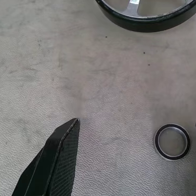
Depth reading at pixel (27, 22)? Answer: 15 centimetres
I need to know if pixel (188, 192) is closer than 4.6 centimetres to the camera. Answer: no
How far is pixel (59, 16) from where the picture was taken? Answer: 15 centimetres
Compare pixel (161, 191) with pixel (101, 26): which one is closer to the camera? Answer: pixel (161, 191)
Which one is farther, camera-wise: pixel (192, 3) or pixel (70, 17)? Answer: pixel (70, 17)
